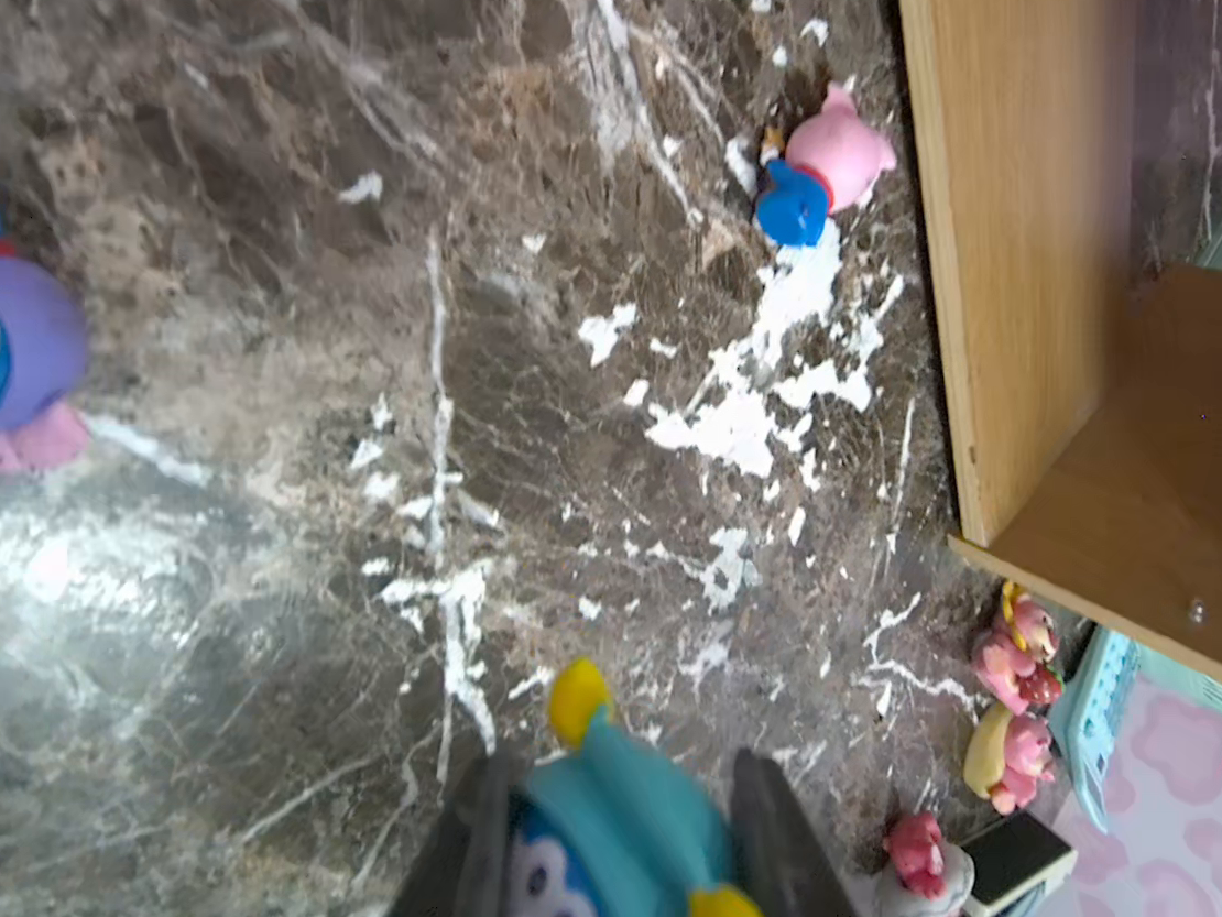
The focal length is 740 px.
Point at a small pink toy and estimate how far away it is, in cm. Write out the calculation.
Position in the image: (836, 156)
Endpoints: (787, 144), (848, 205)
Span in pixels = √((848 - 787)² + (205 - 144)²) = 86 px
Physical span ≈ 2.7 cm
Distance from the camera = focal length × physical span / span in pixels = 740 × 2.7 / 86 = 23.2 cm
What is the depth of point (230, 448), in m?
0.169
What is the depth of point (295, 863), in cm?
20.6
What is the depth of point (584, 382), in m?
0.224
